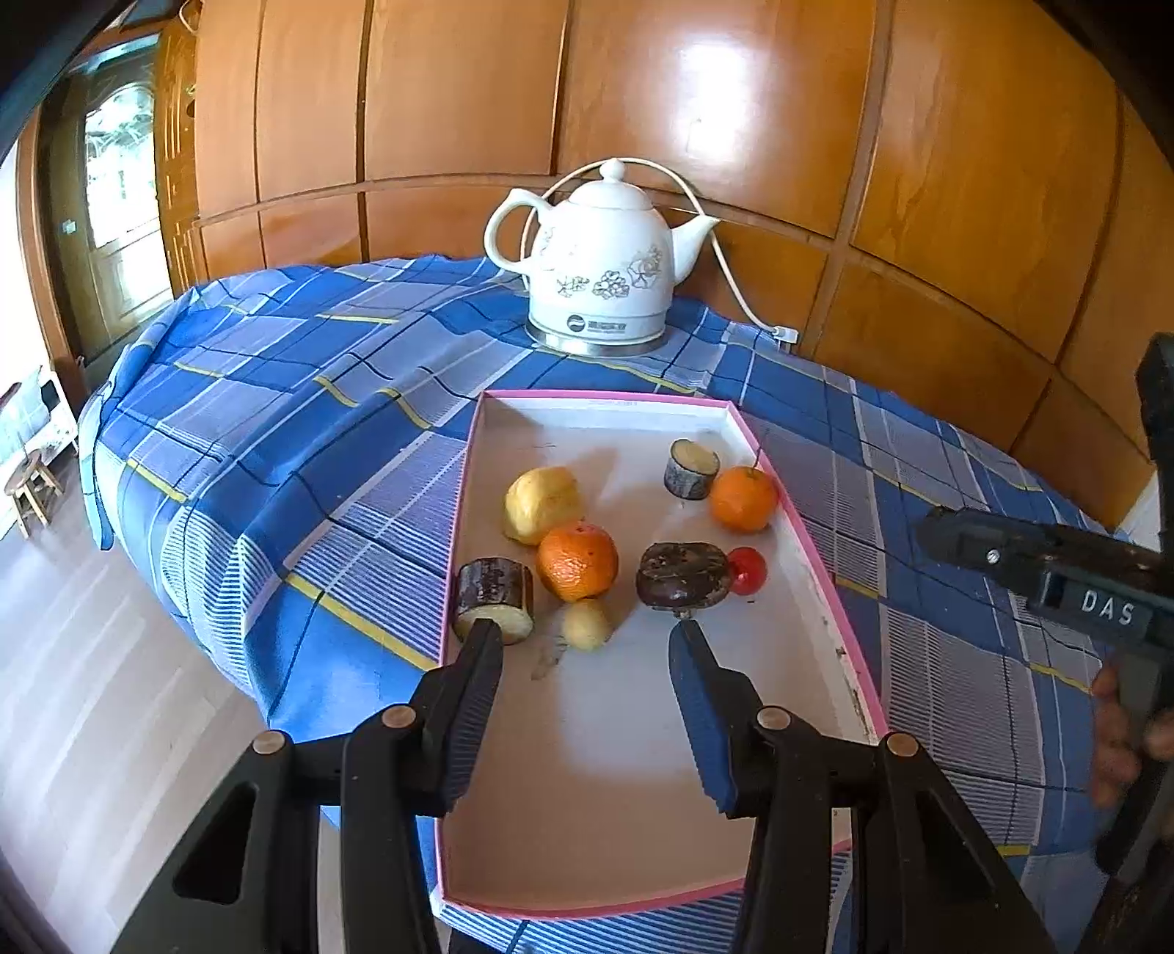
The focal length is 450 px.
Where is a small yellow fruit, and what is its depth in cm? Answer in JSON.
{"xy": [544, 498], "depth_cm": 23.4}
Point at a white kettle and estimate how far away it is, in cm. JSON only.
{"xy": [605, 263], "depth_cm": 36.1}
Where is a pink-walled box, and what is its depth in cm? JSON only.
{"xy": [585, 813], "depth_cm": 15.0}
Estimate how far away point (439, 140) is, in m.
0.483
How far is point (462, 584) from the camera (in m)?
0.188
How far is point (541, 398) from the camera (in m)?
0.310
